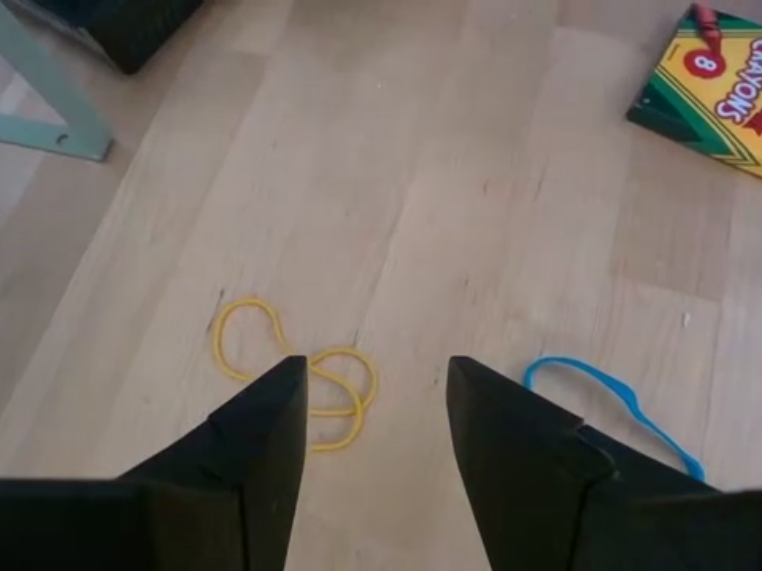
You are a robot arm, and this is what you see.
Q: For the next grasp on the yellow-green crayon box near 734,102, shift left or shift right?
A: right
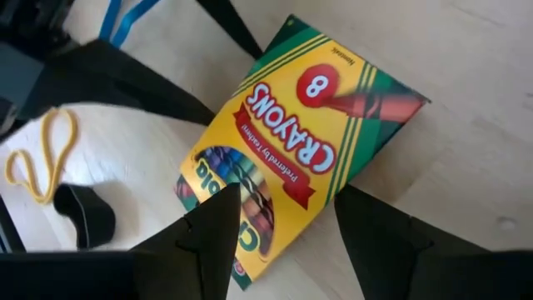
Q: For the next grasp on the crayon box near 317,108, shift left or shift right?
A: right
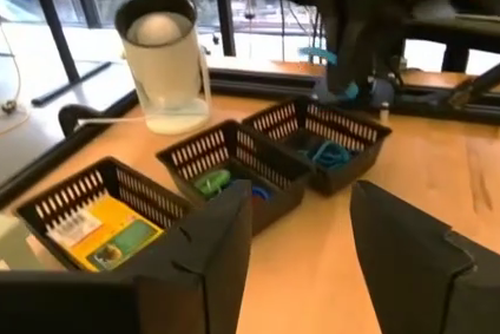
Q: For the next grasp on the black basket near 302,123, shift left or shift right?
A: right
